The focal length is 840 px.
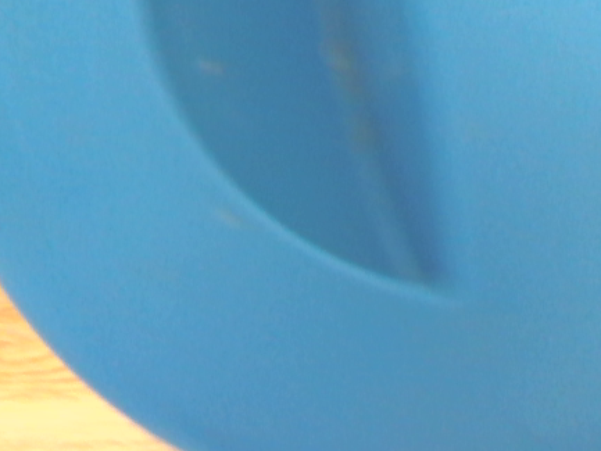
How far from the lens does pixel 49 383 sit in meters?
0.321

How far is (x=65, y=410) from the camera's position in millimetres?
321

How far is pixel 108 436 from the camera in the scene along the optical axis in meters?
0.321

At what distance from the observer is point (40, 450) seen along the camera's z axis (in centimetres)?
31.8

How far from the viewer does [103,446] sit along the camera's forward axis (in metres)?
0.320

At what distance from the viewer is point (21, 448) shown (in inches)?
12.48

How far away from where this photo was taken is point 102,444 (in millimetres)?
320
